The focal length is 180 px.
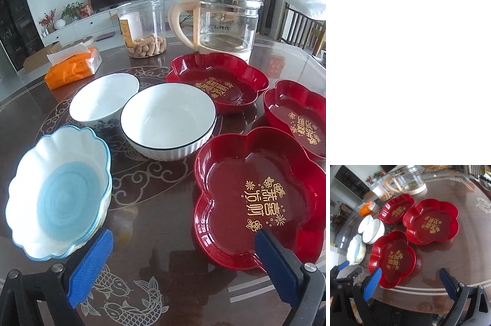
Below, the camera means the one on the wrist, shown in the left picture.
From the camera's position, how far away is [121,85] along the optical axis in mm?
271

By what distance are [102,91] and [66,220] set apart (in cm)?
20.8

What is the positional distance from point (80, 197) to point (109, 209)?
4.4cm

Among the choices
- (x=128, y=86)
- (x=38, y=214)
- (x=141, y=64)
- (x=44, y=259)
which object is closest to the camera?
(x=44, y=259)

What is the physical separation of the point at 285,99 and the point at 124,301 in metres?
0.40

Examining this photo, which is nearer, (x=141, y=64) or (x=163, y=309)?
(x=163, y=309)

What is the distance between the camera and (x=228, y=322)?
12.6 centimetres

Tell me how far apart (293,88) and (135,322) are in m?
0.44

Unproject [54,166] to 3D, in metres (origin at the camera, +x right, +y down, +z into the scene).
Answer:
(-0.170, 0.002, 0.243)

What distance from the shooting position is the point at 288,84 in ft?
0.83

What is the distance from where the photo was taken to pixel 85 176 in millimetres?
229

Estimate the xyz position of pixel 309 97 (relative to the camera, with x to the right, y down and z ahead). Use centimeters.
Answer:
(27.5, -13.8, 24.6)

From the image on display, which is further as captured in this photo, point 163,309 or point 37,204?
point 37,204

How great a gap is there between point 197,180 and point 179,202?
0.05 m

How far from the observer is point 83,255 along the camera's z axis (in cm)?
7.7

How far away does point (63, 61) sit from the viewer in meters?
0.37

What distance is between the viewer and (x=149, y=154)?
0.19 m

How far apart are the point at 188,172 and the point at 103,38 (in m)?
2.65

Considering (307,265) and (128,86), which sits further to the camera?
(128,86)

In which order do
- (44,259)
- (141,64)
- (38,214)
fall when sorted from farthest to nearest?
(141,64) → (38,214) → (44,259)

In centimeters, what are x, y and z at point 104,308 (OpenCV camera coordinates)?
(-7.4, 16.4, 15.0)

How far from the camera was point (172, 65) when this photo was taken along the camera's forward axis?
0.29 m

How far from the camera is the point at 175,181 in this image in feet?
0.73
